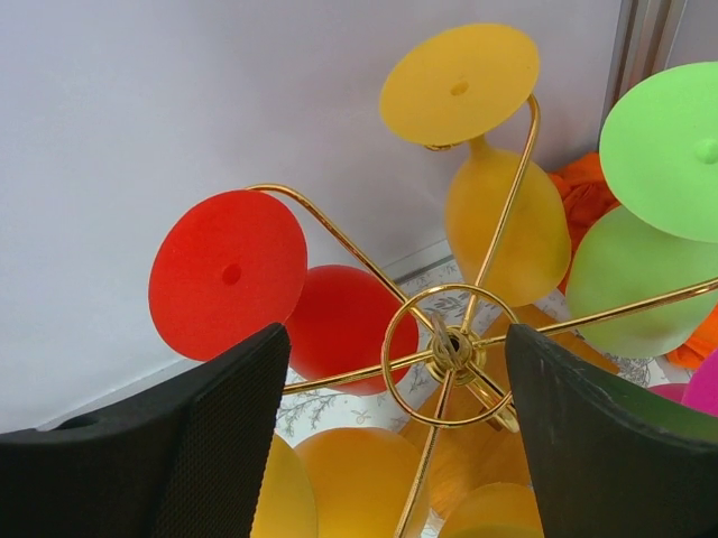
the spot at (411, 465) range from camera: 0.260 metres
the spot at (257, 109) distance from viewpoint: 0.334 metres
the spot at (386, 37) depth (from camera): 0.315 metres
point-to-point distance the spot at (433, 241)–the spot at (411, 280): 0.053 metres
